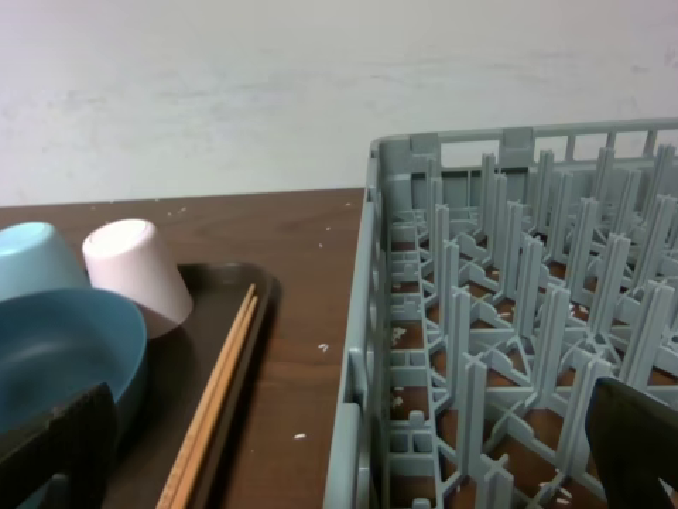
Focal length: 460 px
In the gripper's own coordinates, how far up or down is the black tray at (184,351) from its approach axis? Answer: 15.0 centimetres down.
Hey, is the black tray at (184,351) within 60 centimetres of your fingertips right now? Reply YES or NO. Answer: YES.
